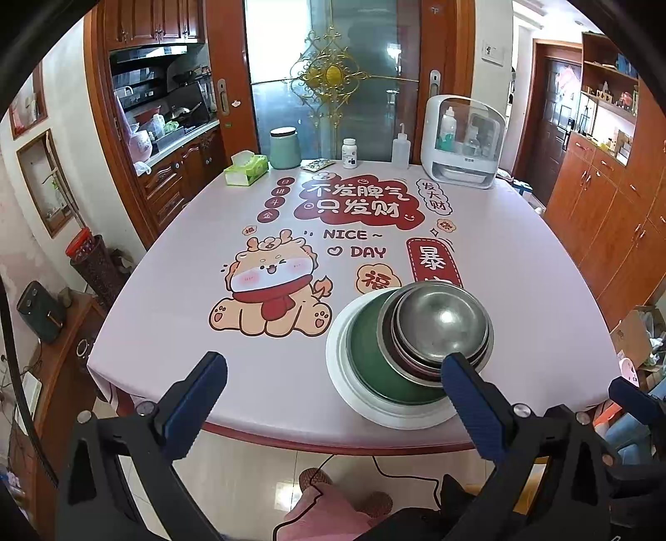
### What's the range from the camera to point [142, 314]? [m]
The depth of point [142, 314] is 0.406 m.

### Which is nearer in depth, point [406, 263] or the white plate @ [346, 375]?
Comparing point [406, 263] with the white plate @ [346, 375], the nearer to the camera is the white plate @ [346, 375].

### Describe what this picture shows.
Two dark grippers reach toward a table with a pale pink cartoon-print cover, holding a stack of metal bowls and plates along with several containers, in a home with wooden cabinets and a kitchen behind.

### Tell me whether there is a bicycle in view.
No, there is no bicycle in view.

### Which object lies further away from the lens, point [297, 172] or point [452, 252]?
Seen from the camera, of point [297, 172] and point [452, 252] the further one is point [297, 172].

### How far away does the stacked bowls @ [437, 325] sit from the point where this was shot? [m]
The distance between the lens and the stacked bowls @ [437, 325] is 0.272 m.

